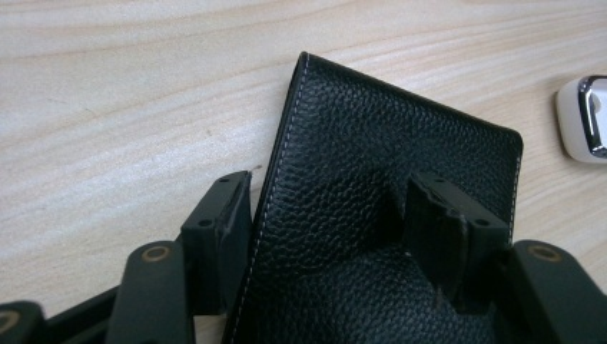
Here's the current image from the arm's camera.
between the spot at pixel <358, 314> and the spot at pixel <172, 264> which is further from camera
The spot at pixel <358, 314>.
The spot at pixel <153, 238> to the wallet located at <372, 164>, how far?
~3.1 inches.
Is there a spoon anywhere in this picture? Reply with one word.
No
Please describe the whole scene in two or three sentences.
A black item with a pebbled, leather-like surface and stitched edges lies on a light wooden surface, between two dark gripper fingers. At the right edge, a small white object with shiny silver trim is partly in view.
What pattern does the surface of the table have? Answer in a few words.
Pale, streaky wood grain
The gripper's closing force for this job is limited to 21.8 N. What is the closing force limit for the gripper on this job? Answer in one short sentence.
The closing force limit is 21.8 N.
